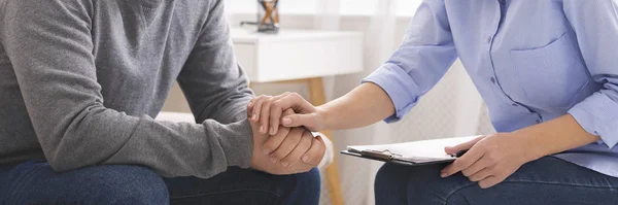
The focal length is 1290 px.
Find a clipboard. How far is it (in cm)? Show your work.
Location: (411, 156)
Endpoints: (341, 152), (476, 136)
Apparent size = √((476 − 341)² + (152 − 136)²) = 136 px
True size ≈ 27.3 cm
Distance from the camera = focal length × true size / apparent size = 1290 × 27.3 / 136 = 258.9 cm
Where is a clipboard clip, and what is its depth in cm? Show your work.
Location: (380, 154)
Endpoints: (361, 152), (401, 156)
Apparent size = √((401 − 361)² + (156 − 152)²) = 40 px
True size ≈ 7.9 cm
Distance from the camera = focal length × true size / apparent size = 1290 × 7.9 / 40 = 254.8 cm
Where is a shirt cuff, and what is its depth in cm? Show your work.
Location: (396, 89)
Endpoints: (381, 66), (409, 111)
Apparent size = √((409 − 381)² + (111 − 66)²) = 53 px
True size ≈ 11.5 cm
Distance from the camera = focal length × true size / apparent size = 1290 × 11.5 / 53 = 279.9 cm
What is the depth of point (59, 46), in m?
2.46
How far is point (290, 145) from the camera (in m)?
2.69
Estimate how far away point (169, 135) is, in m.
2.54
